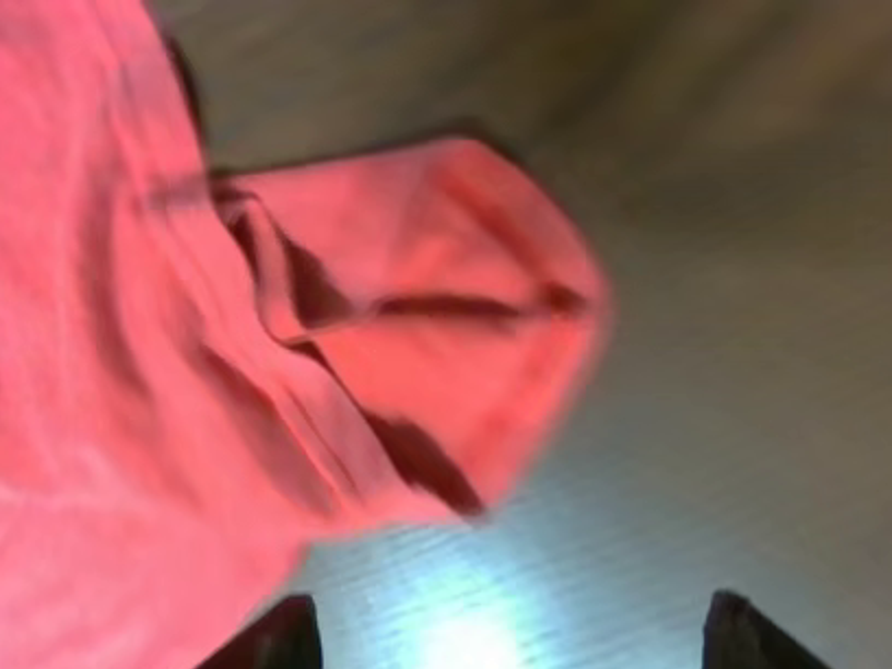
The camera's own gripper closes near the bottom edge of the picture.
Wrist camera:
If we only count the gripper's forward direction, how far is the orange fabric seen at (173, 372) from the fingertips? Counting only the direction the gripper points, the orange fabric seen at (173, 372) is ahead of the jaw tips by 11.4 cm.
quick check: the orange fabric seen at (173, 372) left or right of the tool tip In this image, the orange fabric seen at (173, 372) sits on the gripper's left.
